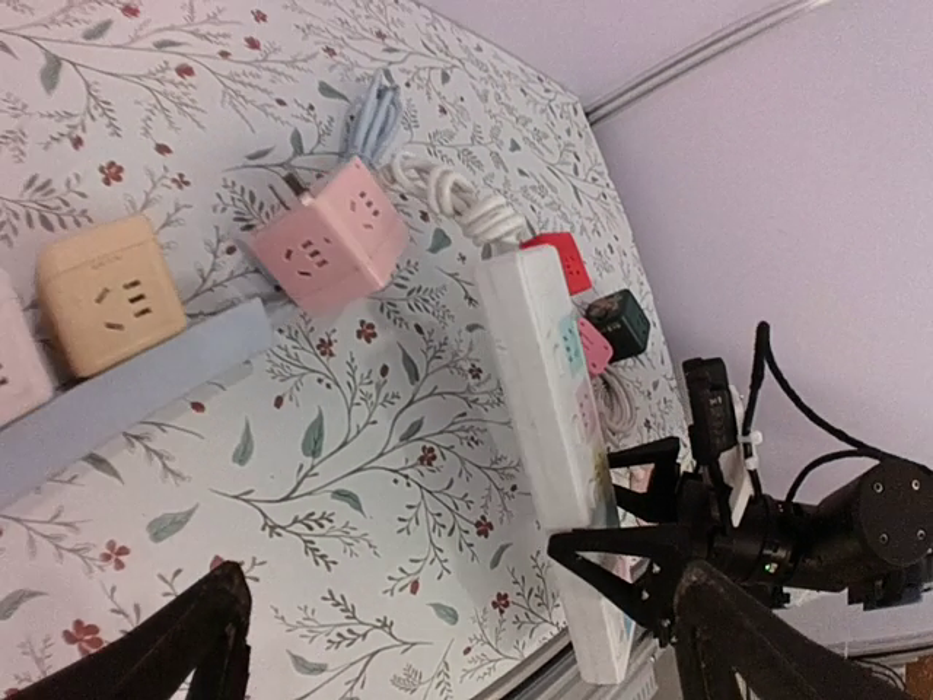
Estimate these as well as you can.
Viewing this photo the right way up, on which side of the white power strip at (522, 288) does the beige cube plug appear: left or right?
Left.
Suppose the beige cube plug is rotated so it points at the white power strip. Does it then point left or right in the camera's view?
Right.
